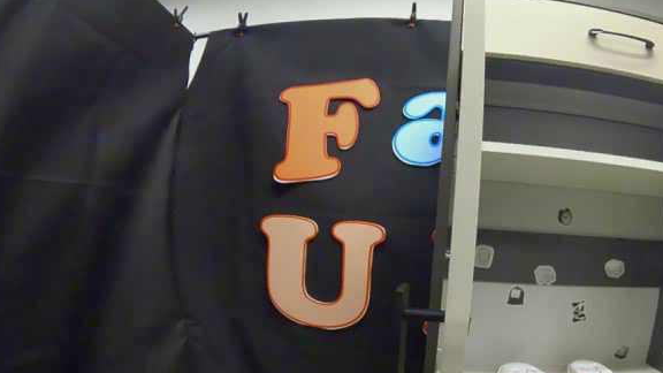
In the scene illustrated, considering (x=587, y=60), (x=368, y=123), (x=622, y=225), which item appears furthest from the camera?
(x=368, y=123)

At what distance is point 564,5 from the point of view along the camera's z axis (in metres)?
0.466

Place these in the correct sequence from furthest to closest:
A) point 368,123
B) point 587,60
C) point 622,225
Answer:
point 368,123
point 622,225
point 587,60

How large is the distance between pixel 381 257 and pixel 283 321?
0.327m

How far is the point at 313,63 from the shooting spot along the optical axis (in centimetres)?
104.3

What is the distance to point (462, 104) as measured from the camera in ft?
0.723

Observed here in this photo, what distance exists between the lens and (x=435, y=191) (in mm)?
832

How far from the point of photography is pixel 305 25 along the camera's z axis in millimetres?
1102

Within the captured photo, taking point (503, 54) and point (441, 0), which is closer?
point (503, 54)

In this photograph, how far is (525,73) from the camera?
530 millimetres

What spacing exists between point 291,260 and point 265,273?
0.095m

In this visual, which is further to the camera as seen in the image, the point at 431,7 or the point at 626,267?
the point at 431,7

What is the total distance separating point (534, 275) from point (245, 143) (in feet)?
2.698

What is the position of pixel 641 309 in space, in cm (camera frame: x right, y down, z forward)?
(68.1, 30.1, 56.0)

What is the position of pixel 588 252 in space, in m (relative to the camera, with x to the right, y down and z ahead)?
(0.540, 0.150, 0.628)

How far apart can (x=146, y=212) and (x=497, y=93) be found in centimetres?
85.0

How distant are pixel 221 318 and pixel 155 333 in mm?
198

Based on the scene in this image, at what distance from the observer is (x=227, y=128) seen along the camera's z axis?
1.022 m

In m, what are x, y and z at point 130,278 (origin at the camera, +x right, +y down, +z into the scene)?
(-0.494, 0.219, 0.764)

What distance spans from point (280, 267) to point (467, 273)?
29.58 inches

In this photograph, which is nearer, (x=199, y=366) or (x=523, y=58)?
(x=523, y=58)

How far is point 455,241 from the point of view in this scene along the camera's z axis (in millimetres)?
208

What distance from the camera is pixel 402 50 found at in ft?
3.279
